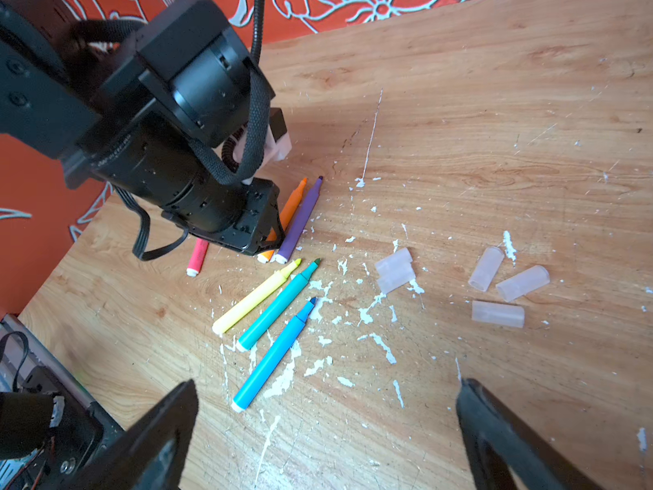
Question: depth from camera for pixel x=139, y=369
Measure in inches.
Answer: Close to 13.5 inches.

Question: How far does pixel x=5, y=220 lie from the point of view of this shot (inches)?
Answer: That's 19.8 inches.

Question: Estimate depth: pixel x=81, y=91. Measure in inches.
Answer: Somewhere near 5.9 inches.

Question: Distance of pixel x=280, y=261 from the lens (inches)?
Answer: Roughly 13.1 inches.

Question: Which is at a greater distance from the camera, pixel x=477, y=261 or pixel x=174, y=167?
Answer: Looks like pixel x=477, y=261.

